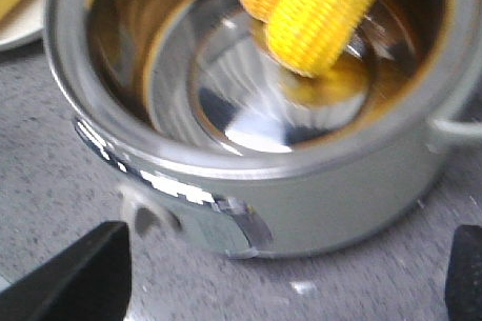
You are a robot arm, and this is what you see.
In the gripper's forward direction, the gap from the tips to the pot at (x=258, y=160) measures 4.4 inches.
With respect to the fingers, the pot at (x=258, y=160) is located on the left.
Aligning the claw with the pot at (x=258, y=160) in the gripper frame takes 0.7 inches left and 1.0 inches down.
